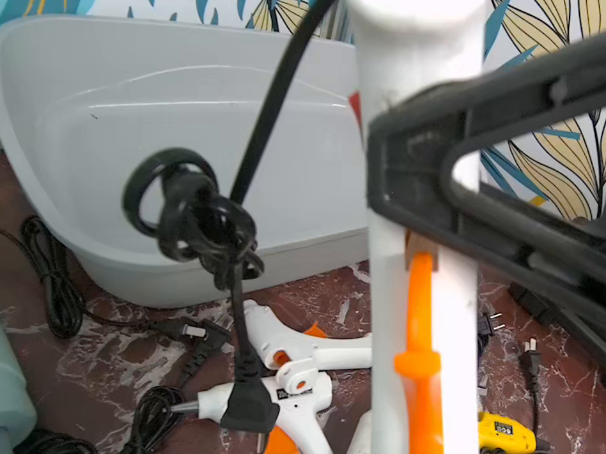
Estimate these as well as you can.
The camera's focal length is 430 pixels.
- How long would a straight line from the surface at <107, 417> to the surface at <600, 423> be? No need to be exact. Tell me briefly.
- 0.48 m
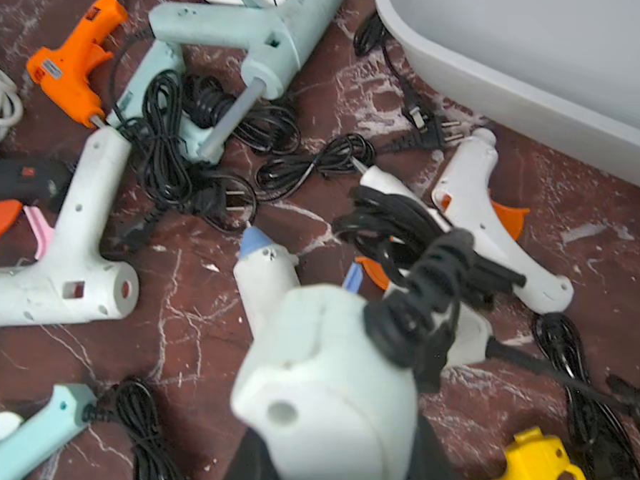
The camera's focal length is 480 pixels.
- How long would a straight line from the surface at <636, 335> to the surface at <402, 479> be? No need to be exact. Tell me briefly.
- 0.33 m
